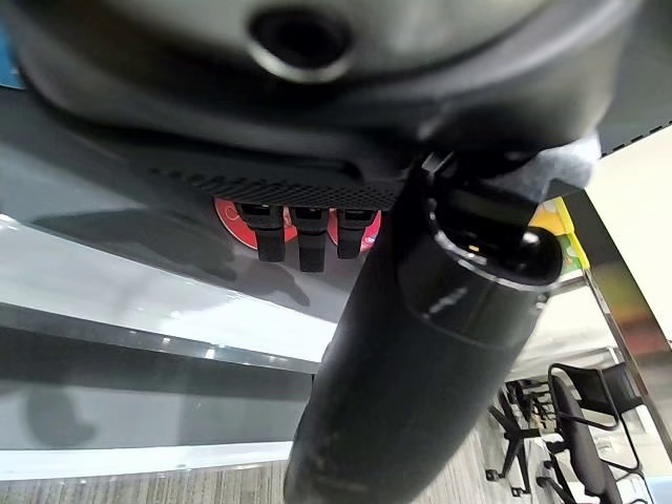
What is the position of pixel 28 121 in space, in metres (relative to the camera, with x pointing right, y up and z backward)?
(-0.143, 0.064, -0.140)

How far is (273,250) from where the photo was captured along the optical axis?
0.15 meters

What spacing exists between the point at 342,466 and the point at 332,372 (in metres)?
0.02

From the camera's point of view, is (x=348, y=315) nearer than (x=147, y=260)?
Yes

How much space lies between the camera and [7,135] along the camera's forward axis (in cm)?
13.4

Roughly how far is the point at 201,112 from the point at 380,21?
0.091ft

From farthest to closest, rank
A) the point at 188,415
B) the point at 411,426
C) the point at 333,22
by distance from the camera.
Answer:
1. the point at 188,415
2. the point at 411,426
3. the point at 333,22

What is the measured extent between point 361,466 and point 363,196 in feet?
0.19

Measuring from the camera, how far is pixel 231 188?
0.07 meters

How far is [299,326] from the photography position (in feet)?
0.71

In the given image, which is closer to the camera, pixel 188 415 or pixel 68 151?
pixel 68 151

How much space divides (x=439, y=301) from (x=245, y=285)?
0.531 feet

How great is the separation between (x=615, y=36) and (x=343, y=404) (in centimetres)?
7.4

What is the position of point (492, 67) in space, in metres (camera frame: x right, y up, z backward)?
(0.019, 0.026, -0.043)

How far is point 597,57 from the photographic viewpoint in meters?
0.04

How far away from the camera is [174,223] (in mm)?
177

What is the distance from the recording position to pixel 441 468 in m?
0.07

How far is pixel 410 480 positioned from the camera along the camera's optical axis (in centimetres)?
6.7

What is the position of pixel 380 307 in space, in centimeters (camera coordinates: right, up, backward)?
(0.6, -0.8, -6.1)

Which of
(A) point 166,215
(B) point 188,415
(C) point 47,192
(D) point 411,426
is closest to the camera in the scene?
(D) point 411,426

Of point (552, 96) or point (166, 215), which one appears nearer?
point (552, 96)

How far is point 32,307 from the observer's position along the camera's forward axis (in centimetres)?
12.2

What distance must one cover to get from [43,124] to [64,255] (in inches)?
2.53
